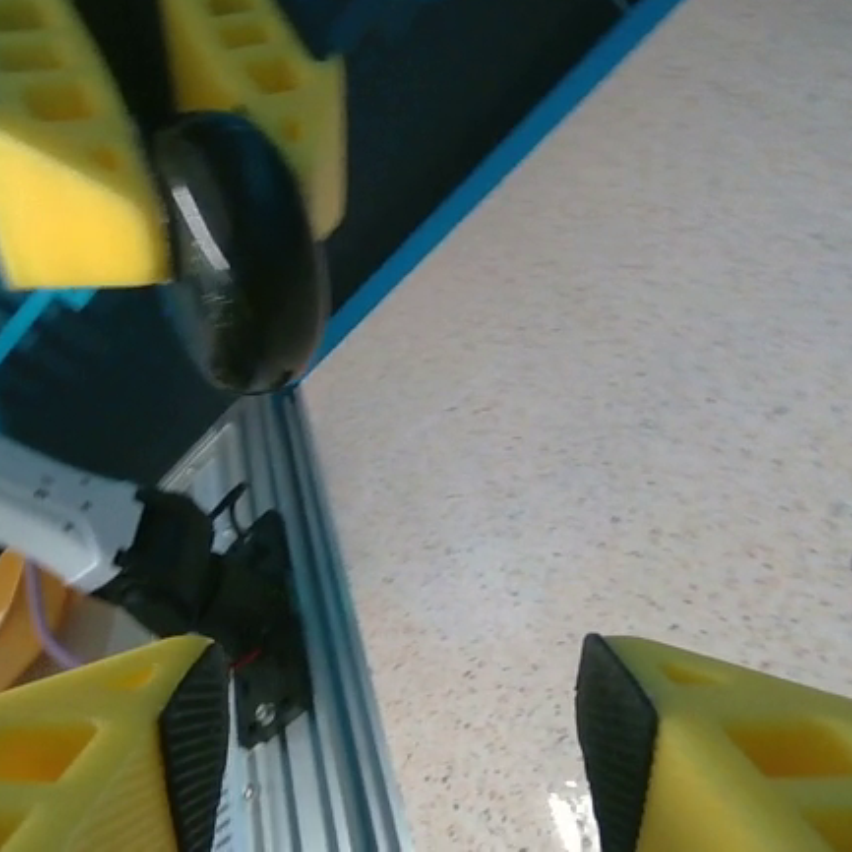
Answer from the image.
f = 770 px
### How much further along its pointing direction must the tool tip go to reach the level of the spot at (239, 252)? (in metres)
About 0.043 metres.

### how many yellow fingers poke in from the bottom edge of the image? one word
Two

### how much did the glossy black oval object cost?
I can't tell its price from the photo.

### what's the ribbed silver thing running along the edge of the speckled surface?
It looks like a metal extrusion rail.

### Check the wrist cam and decide if the hand goes up or down to aim at the spot at (239, 252).
Nudge it up.

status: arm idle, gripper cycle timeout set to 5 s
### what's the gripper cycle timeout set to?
The gripper cycle timeout is set to 5 s.

